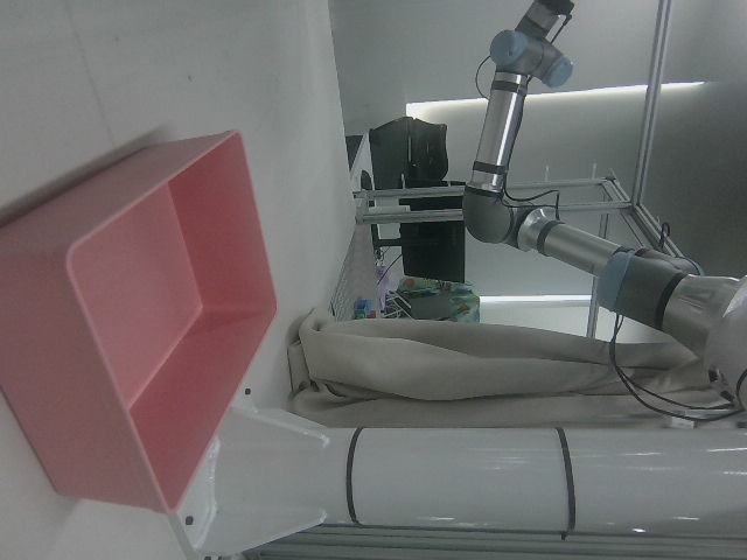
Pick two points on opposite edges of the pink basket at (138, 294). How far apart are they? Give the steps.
Actual size ≈ 29.6 cm
Edge pixels: (103, 172), (173, 510)
Apparent size = √((173 − 103)² + (510 − 172)²) = 345 px
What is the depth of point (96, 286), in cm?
50.2
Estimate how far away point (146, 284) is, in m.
0.582
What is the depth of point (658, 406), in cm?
100.7
